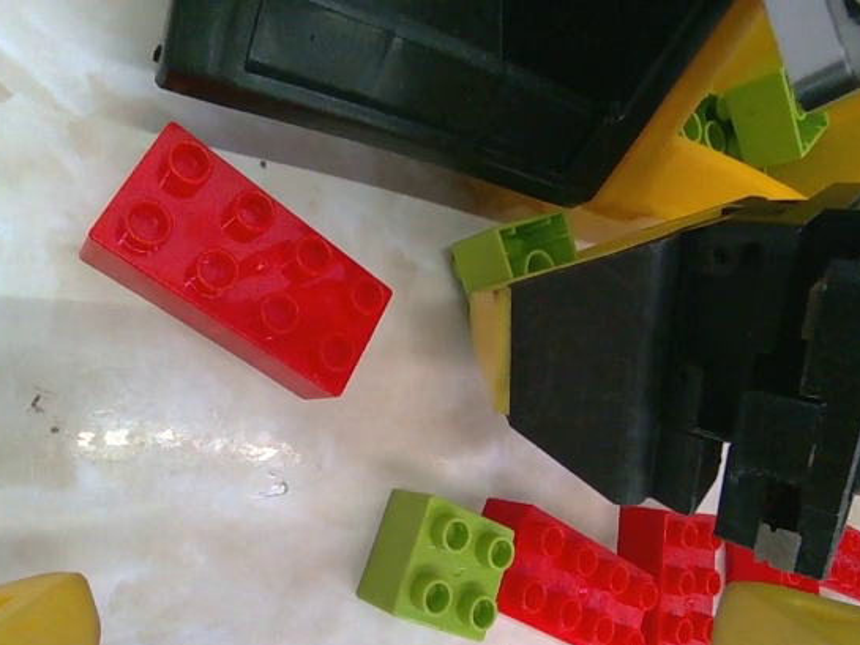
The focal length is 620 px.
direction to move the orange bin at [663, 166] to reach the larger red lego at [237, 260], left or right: left
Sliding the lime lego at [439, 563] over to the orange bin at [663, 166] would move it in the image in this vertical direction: up.
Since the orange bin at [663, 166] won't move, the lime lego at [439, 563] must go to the right in the image to meet it.
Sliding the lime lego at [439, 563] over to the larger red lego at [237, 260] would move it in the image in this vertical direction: up.
